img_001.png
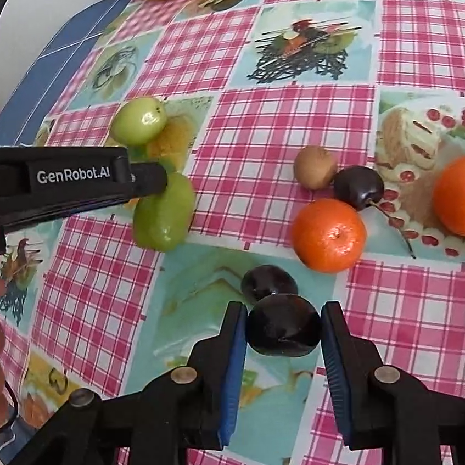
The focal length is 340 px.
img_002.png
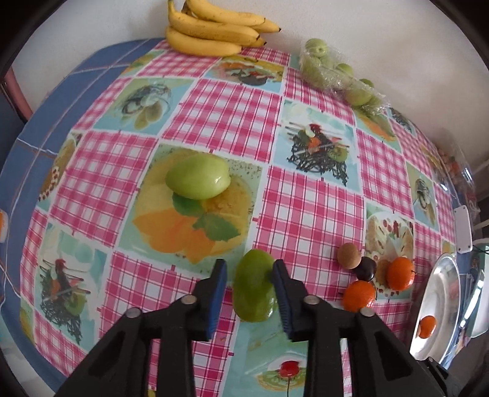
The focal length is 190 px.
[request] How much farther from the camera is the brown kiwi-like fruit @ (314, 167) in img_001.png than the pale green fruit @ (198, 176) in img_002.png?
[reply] 4 cm
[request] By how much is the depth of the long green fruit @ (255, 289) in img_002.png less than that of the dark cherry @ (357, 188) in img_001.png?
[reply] 5 cm
